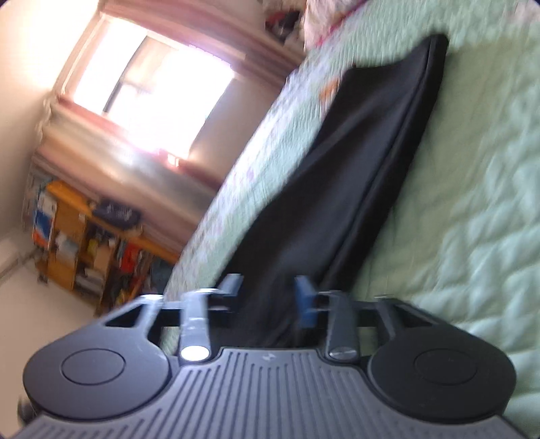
Not the pixel distance, the real one: how far is pixel (63, 259) from pixel (91, 108)?
[A] 27 cm
[B] 47 cm
[C] 84 cm
[D] 149 cm
D
Estimate how far from the lens pixel (63, 259) is.
[A] 66 cm
[B] 110 cm
[C] 183 cm
[D] 307 cm
C
camera to pixel (156, 168) distance pls
[A] 205 cm
[B] 109 cm
A
Can you tell how far pixel (468, 106) is from the camera?
[A] 11 cm
[B] 22 cm
A
Using depth, how far is pixel (444, 288) from pixel (468, 106)?
[A] 16 cm
[B] 6 cm
[C] 11 cm
[D] 8 cm
C
Is pixel (444, 288) more in the foreground than pixel (91, 108)?
[A] Yes
[B] No
A
Estimate the camera's range to pixel (203, 109).
[A] 117 cm
[B] 635 cm
[C] 206 cm
[D] 362 cm
C
